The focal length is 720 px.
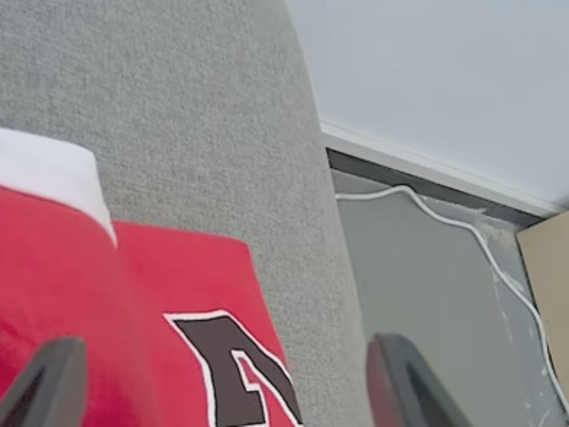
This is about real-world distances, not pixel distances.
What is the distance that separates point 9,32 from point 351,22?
0.43 meters

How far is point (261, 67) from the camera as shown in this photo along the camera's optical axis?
1.157ft

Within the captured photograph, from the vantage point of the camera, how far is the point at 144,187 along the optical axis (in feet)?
0.84

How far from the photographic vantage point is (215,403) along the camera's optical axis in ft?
0.69

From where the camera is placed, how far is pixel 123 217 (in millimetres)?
241

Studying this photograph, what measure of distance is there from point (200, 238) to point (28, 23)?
9.7 cm

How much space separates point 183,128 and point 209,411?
12.3 centimetres

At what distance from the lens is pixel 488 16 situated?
2.148 feet

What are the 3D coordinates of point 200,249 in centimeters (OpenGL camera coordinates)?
(-2.9, -1.3, -25.0)

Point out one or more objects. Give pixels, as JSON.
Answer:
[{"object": "thin white cable", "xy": [487, 252]}]

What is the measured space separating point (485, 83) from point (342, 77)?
0.15 m

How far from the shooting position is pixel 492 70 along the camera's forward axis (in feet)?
2.40

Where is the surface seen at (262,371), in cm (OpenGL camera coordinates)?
(-0.7, -5.4, -23.8)

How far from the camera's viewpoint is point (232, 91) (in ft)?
1.06

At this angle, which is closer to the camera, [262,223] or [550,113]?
[262,223]

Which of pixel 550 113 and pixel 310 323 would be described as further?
pixel 550 113

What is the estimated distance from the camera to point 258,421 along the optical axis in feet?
0.73
